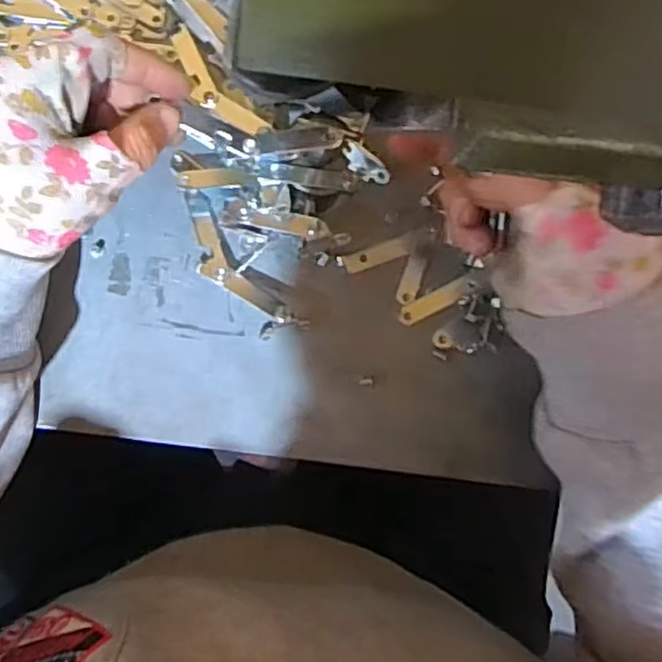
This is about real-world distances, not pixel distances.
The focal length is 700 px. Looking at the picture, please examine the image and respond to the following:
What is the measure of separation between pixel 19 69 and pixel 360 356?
208mm

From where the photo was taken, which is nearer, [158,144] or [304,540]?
[158,144]

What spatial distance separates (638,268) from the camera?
0.28 meters

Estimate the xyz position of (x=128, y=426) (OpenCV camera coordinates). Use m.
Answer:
(-0.102, 0.048, 0.352)

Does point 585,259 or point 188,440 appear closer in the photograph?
point 585,259

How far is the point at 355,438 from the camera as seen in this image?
0.37 meters

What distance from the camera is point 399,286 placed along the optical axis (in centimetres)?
37.0

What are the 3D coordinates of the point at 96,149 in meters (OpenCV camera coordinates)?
(-0.091, -0.071, 0.260)

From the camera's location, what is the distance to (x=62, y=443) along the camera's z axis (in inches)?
20.15

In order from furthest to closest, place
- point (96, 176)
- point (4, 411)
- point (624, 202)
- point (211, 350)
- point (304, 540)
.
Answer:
point (304, 540) > point (211, 350) > point (4, 411) > point (96, 176) > point (624, 202)

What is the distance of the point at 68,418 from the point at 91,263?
79 millimetres

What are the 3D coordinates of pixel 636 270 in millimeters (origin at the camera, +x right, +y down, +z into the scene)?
(115, -24, 283)

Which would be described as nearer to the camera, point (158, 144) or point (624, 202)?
point (624, 202)

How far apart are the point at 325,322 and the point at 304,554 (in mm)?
129

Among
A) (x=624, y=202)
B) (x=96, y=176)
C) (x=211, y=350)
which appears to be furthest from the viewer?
(x=211, y=350)

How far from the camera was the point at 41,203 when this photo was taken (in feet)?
0.83

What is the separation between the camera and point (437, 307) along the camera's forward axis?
37.2cm

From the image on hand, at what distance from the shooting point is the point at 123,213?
1.143 ft

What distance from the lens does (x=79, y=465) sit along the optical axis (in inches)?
20.61

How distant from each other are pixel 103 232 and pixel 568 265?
21.8 centimetres

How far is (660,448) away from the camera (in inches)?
11.51

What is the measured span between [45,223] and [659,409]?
24.7 centimetres

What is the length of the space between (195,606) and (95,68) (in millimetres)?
241
